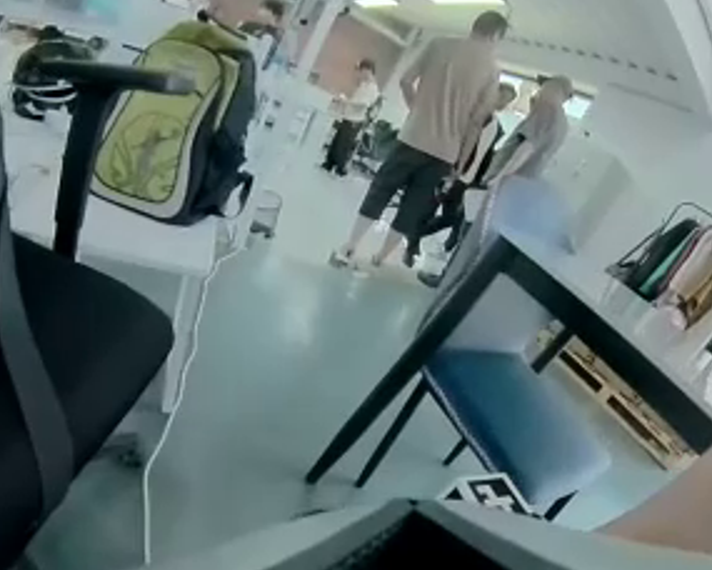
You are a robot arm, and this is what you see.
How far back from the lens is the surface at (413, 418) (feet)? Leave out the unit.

4

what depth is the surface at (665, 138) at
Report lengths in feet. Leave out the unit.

9

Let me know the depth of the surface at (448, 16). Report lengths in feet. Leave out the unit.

14

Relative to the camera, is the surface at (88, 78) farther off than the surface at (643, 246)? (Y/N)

N

